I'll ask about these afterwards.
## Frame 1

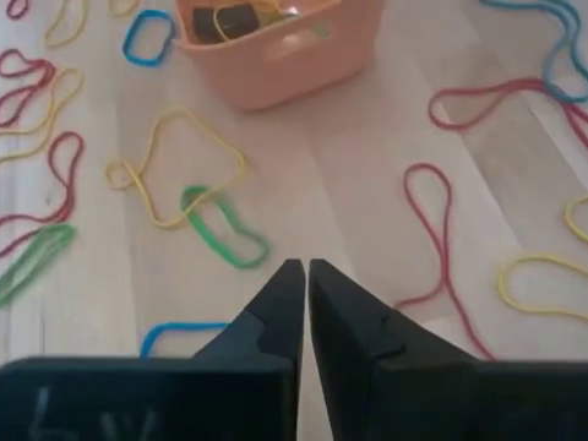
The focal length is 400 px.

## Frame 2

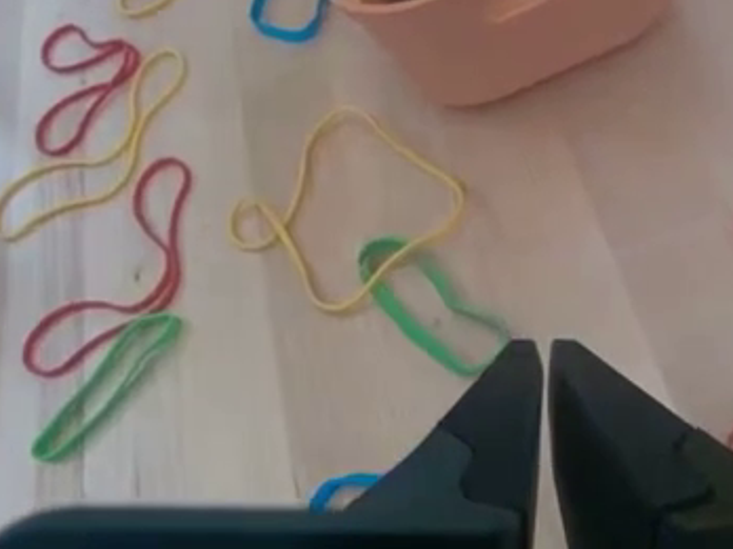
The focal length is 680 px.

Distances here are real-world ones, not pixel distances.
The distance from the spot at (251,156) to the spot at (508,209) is 13 cm.
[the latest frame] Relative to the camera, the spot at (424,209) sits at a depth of 29 cm.
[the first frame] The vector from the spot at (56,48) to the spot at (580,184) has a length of 44 cm.
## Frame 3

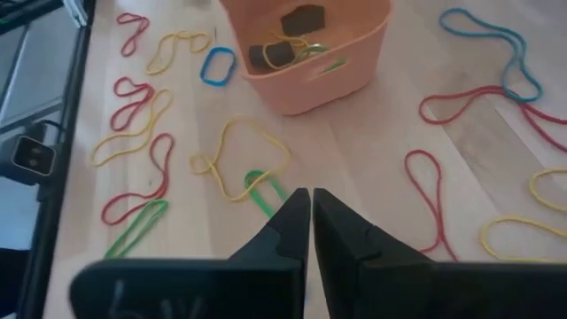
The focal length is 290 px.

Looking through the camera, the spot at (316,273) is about 23 cm away.
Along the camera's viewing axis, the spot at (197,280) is 3 cm out.
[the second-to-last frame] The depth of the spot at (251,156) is 34 cm.
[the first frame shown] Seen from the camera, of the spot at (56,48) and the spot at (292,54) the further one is the spot at (56,48).
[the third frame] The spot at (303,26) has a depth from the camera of 35 cm.
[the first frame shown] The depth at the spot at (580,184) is 24 cm.
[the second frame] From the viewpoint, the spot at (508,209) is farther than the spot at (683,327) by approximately 5 cm.
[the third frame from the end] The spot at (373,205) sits 26 cm from the camera.
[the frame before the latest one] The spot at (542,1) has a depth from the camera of 24 cm.
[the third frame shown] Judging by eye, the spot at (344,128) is 29 cm from the camera.
